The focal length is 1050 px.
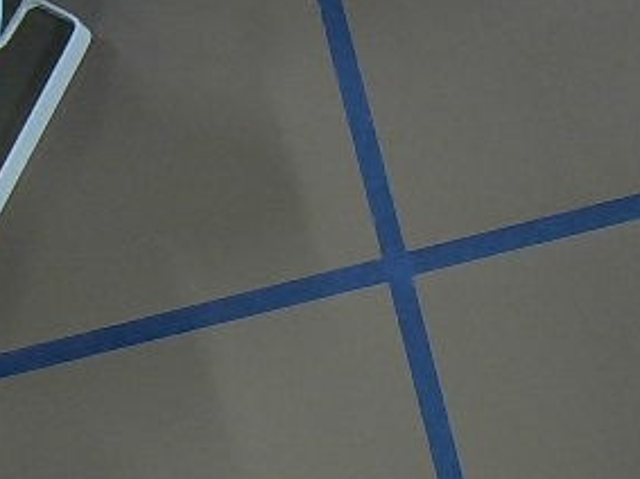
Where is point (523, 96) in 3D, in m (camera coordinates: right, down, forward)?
(0.081, -0.057, 0.419)

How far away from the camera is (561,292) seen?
40.6 centimetres

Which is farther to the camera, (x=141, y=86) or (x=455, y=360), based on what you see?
(x=141, y=86)

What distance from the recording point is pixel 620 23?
418 mm

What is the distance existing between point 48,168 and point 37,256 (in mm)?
36

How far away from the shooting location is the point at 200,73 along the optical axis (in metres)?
0.44

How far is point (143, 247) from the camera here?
43.2cm

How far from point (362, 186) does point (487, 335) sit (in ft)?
0.25

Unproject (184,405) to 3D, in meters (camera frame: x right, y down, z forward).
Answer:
(-0.054, 0.066, 0.421)

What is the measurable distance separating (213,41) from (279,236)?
0.276ft

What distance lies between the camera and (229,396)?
1.375 ft

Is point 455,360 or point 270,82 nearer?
point 455,360

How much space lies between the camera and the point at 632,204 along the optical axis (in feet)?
1.34

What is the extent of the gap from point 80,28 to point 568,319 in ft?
0.74

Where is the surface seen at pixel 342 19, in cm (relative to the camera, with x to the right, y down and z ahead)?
(1.0, -8.9, 43.4)

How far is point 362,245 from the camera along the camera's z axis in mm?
420

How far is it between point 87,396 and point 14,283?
0.06 m

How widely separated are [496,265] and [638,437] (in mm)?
87

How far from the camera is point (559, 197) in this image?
41.2cm

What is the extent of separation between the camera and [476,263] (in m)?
0.41

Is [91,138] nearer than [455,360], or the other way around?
[455,360]
